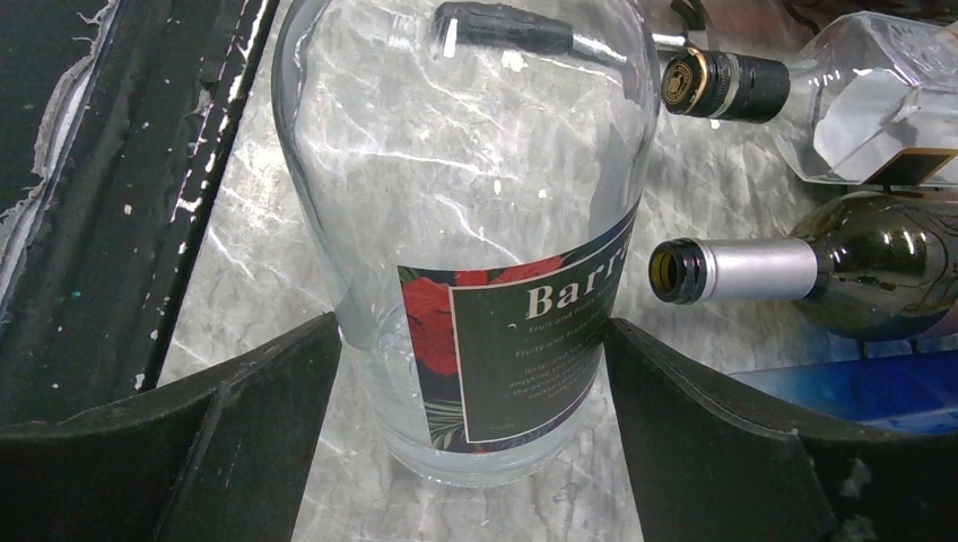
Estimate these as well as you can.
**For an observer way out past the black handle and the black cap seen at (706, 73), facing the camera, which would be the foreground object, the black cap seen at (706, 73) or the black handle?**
the black cap

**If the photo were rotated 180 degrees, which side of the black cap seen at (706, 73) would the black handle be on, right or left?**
right

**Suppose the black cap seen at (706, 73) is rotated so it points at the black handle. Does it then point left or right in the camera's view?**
left

